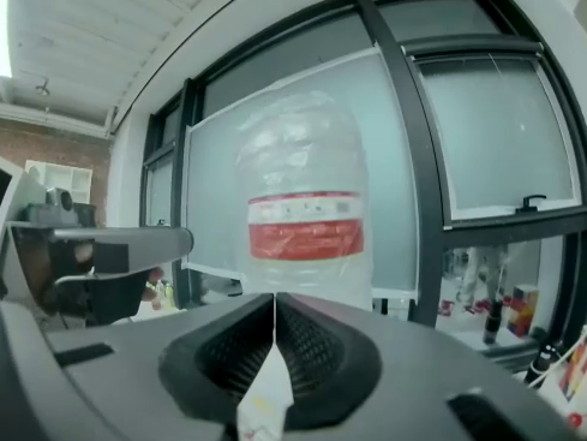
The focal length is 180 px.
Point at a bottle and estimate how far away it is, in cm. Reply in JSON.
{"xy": [304, 240], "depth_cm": 24.7}
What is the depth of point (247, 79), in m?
1.281
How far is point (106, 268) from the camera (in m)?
0.077
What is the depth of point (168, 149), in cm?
159.0
